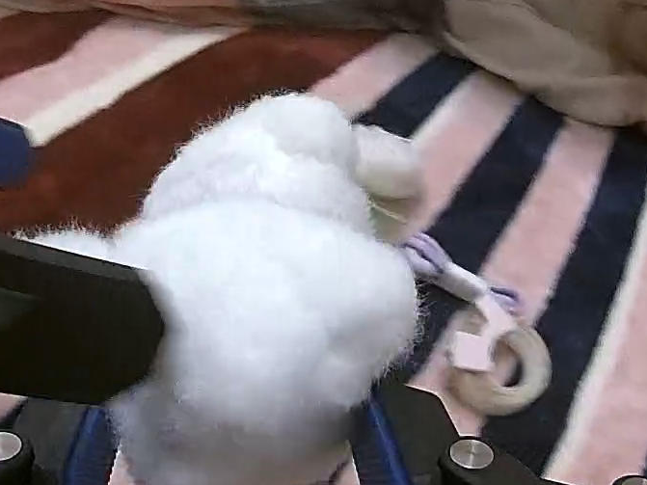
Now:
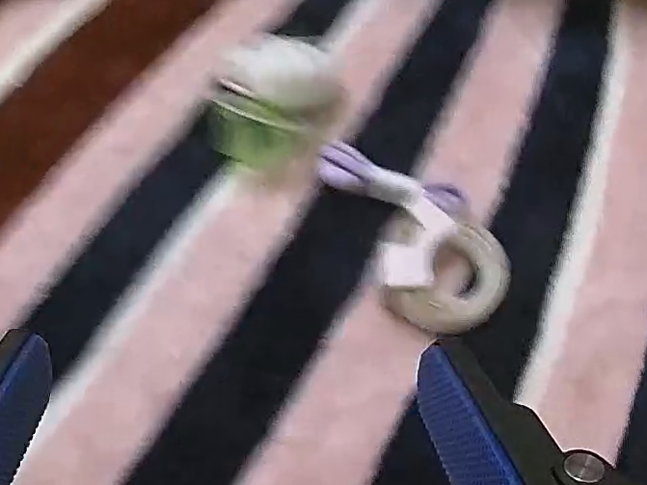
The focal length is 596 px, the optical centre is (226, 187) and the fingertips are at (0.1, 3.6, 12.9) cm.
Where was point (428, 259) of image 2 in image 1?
[490, 350]
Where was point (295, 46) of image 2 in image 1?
[393, 141]
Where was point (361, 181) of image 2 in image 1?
[439, 273]
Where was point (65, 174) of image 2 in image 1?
[146, 203]
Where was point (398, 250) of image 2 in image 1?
[466, 338]
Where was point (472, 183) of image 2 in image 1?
[525, 291]
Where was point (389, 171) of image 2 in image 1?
[463, 268]
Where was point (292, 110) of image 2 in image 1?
[384, 197]
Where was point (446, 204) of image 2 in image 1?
[508, 306]
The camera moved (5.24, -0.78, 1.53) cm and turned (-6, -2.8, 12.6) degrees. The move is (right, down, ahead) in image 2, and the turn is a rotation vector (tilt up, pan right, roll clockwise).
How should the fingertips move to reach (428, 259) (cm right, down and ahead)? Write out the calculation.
Match in image 1: (490, 350)
Lens distortion: too large to triangulate
Depth by eye ≈ 19.0 cm
Right of the camera ≈ 6.7 cm
Down from the camera ≈ 2.4 cm
Offset = (right, down, depth) - fingertips = (6.7, 2.4, 19.0) - (0.1, 3.6, 12.9) = (6.6, -1.2, 6.1) cm
Between the fingers? no
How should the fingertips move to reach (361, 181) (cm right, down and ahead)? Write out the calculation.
Match in image 1: (439, 273)
Lens distortion: too large to triangulate
Depth by eye ≈ 21.8 cm
Right of the camera = (x - centre x) * depth / focal length = (361 - 226) * 21.8 / 596 = 4.9 cm
Down from the camera = (y - centre y) * depth / focal length = (181 - 187) * 21.8 / 596 = -0.2 cm
Offset = (right, down, depth) - fingertips = (4.9, -0.2, 21.8) - (0.1, 3.6, 12.9) = (4.8, -3.8, 8.9) cm
Between the fingers? no
